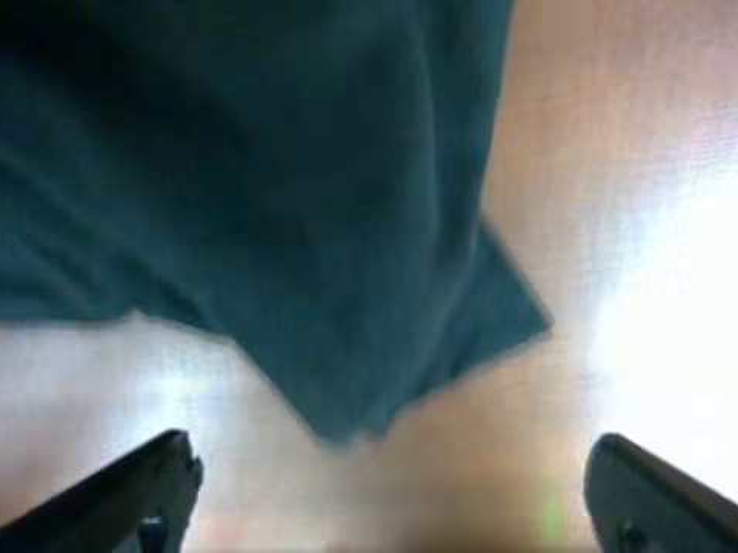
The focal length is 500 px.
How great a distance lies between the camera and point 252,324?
21.7cm

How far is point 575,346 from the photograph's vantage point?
21.0 centimetres

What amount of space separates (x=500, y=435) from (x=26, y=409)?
0.873 ft

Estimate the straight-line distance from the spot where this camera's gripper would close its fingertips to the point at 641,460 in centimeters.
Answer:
4.4

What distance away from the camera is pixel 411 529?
27.3cm

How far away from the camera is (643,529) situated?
74 mm

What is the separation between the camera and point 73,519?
0.062 m

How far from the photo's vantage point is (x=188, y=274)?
0.694 ft

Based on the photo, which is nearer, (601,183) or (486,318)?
(601,183)

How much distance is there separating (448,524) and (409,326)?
13.1 cm

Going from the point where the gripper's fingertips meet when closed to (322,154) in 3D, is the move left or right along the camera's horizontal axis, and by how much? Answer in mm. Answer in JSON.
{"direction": "left", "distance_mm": 21}

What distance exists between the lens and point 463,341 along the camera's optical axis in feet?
0.717

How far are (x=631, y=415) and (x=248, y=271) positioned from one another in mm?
179

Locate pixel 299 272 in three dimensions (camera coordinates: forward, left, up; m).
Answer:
(0.203, 0.028, 0.002)

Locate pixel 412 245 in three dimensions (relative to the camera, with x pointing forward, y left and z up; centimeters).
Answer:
(19.0, -1.7, 1.2)

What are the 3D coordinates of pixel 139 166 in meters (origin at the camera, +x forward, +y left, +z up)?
(0.191, 0.086, 0.041)

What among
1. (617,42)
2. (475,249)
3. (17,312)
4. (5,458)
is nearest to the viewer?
(617,42)

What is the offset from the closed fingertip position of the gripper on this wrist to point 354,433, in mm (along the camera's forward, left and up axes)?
(155, 11, -44)

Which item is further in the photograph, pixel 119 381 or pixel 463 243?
pixel 119 381

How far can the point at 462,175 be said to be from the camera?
18.4 cm

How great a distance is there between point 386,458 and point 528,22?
20.6 centimetres

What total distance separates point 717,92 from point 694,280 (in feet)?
0.228

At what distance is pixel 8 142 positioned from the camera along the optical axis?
19.3cm

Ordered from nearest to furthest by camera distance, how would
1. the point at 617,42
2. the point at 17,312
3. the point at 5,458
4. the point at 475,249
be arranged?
the point at 617,42
the point at 475,249
the point at 17,312
the point at 5,458

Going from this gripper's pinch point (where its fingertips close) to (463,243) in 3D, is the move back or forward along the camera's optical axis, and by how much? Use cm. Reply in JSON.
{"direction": "forward", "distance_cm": 10.0}

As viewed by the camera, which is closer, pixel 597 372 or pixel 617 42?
pixel 617 42

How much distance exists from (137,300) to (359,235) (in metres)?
0.115
